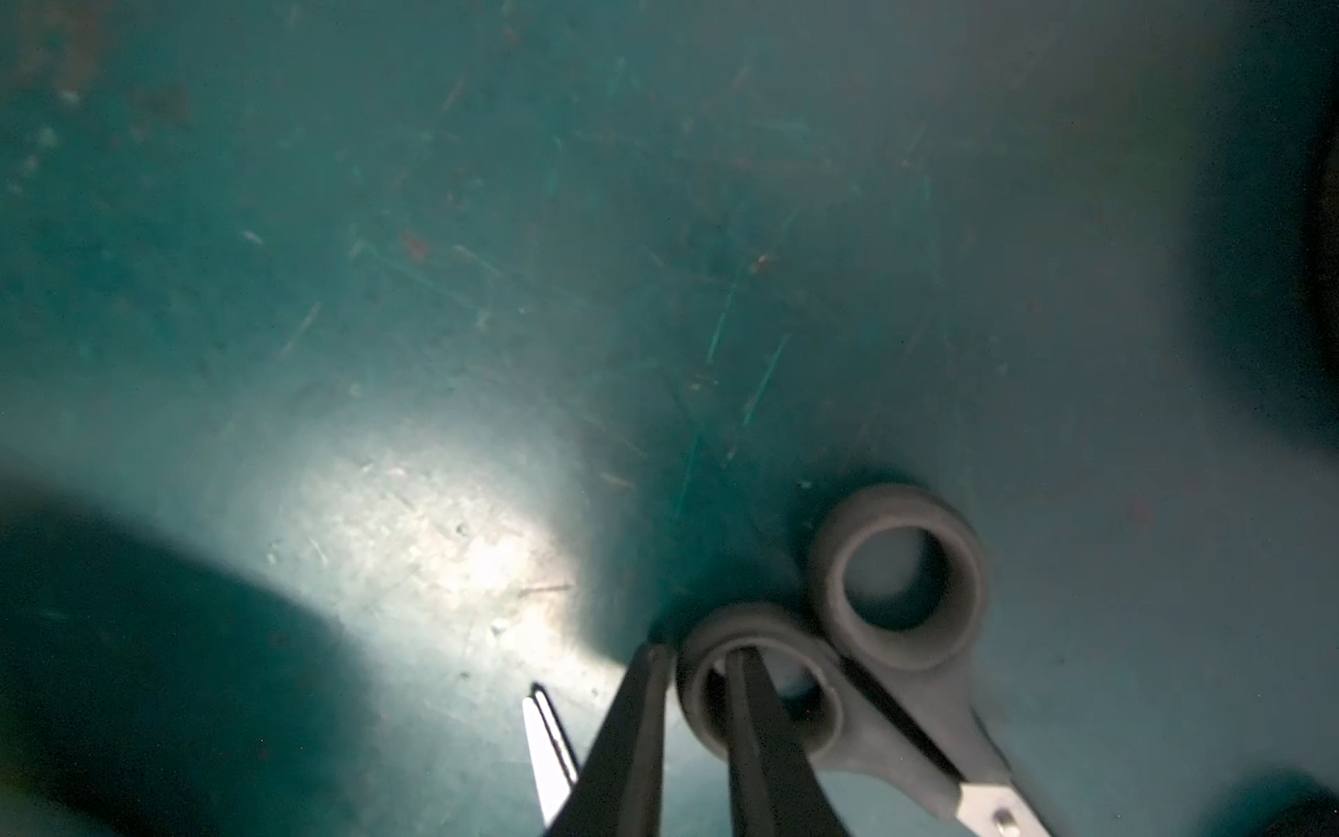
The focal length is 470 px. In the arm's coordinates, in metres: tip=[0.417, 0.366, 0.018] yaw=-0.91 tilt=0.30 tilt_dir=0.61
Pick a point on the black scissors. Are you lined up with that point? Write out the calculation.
Black scissors: at (895, 727)
Spot straight below the gripper: (673, 673)
Error right in the picture ≈ 0.045 m
Error up in the picture ≈ -0.009 m
Picture right, in the arm's axes = (cos(yaw), sin(yaw)) = (cos(-0.91), sin(-0.91)) = (0.614, -0.790)
Picture up, in the arm's axes = (-sin(yaw), cos(yaw)) = (0.790, 0.614)
Move = error right * picture right + error up * picture up = 0.045 * (0.614, -0.790) + (-0.009) * (0.790, 0.614) = (0.021, -0.041) m
Goal = tip + move = (0.417, 0.366) + (0.021, -0.041) = (0.438, 0.325) m
Length of the move = sqrt(0.021^2 + (-0.041)^2) = 0.046 m
Lined up (within 0.02 m)? 0.046 >= 0.02, so no
